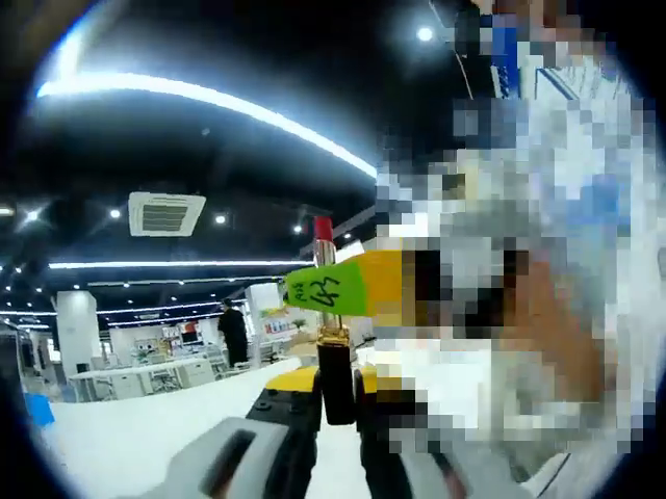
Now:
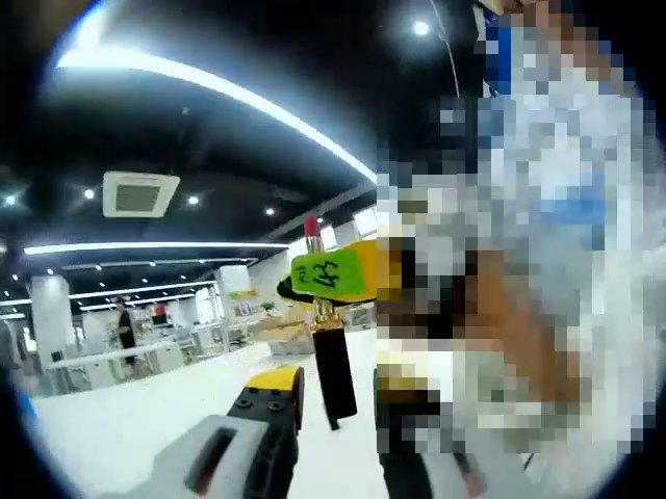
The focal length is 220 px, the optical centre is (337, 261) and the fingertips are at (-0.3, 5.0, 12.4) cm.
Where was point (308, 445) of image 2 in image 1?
[332, 449]
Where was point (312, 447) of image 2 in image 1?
[336, 453]
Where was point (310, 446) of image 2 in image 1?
[334, 452]
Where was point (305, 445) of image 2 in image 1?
[325, 448]
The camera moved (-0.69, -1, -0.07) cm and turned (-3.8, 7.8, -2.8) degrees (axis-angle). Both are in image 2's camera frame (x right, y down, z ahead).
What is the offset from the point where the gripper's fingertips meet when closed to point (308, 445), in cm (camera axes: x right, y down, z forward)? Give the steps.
Same point in image 1: (332, 449)
Lens distortion: too large to triangulate
Estimated depth ≈ 24.0 cm
Right of the camera ≈ -4.3 cm
Down from the camera ≈ 27.4 cm
From the fingertips = (right, down, depth) − fingertips = (-4.3, 27.4, 24.0) − (-0.3, 5.0, 12.4) = (-4.0, 22.4, 11.6) cm
If I closed now, would that point be between the fingertips? no
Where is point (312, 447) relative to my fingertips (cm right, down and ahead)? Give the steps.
Same point in image 1: (336, 453)
Lens distortion: too large to triangulate
Estimated depth ≈ 23.4 cm
Right of the camera ≈ -3.6 cm
Down from the camera ≈ 27.2 cm
From the fingertips = (right, down, depth) − fingertips = (-3.6, 27.2, 23.4) − (-0.3, 5.0, 12.4) = (-3.3, 22.2, 11.0) cm
If I closed now, would that point be between the fingertips? no
